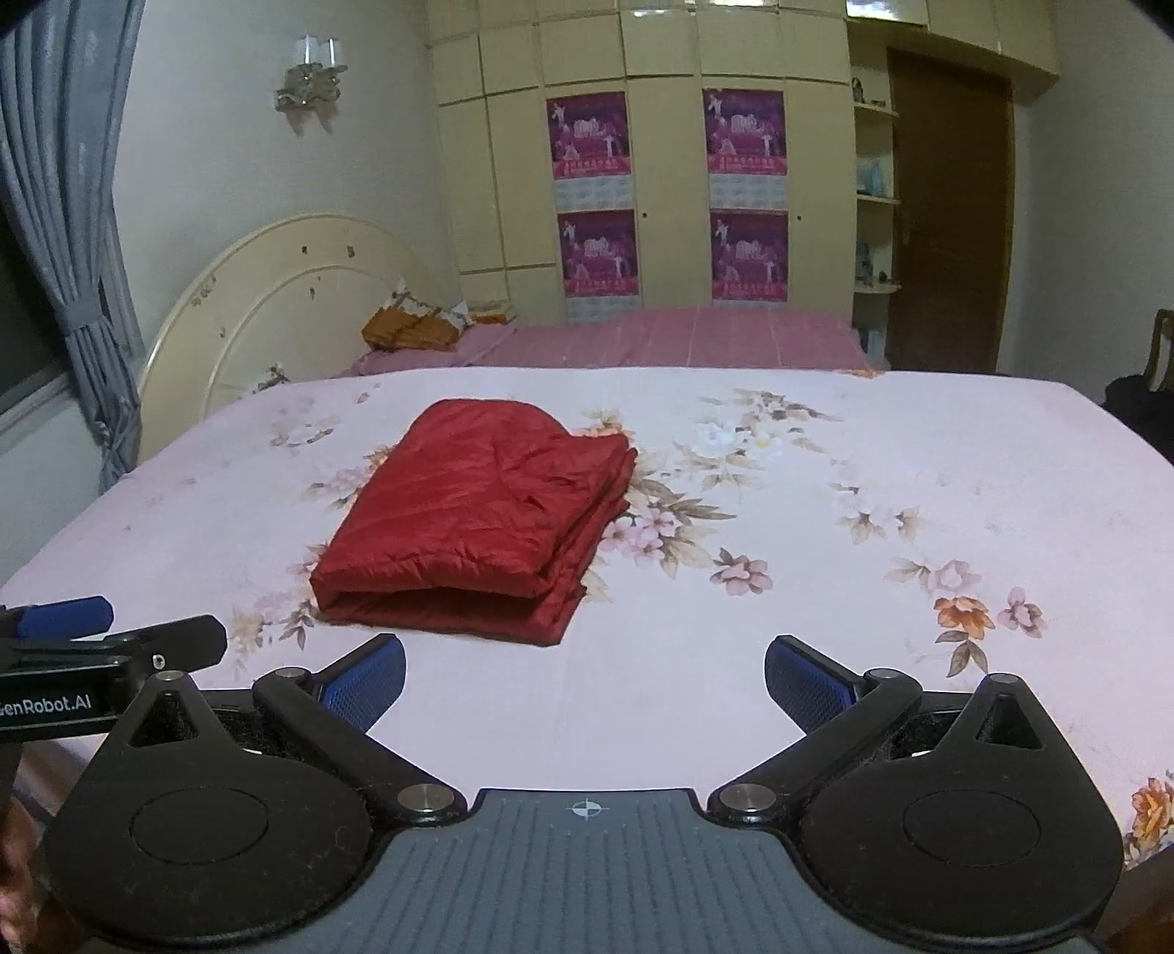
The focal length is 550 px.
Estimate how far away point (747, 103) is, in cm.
202.6
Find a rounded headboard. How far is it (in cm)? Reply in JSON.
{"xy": [283, 306], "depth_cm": 153.9}
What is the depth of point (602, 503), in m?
0.52
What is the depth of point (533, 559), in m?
0.40
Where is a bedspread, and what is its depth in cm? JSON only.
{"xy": [943, 528], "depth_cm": 47.9}
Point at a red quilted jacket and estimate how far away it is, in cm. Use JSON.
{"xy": [478, 525], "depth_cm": 42.1}
